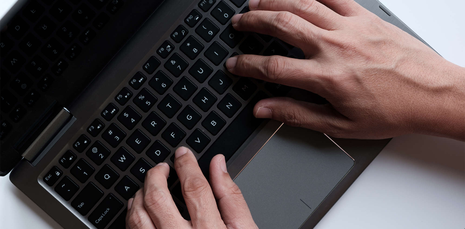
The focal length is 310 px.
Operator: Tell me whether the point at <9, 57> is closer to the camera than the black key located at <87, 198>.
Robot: Yes.
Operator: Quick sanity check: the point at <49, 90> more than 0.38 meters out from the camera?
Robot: No.
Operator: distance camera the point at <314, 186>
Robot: 26.4 centimeters or so.
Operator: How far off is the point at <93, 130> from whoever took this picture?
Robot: Maybe 24.7 centimeters.
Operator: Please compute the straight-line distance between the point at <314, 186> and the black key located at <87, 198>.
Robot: It's about 18.6 centimeters.
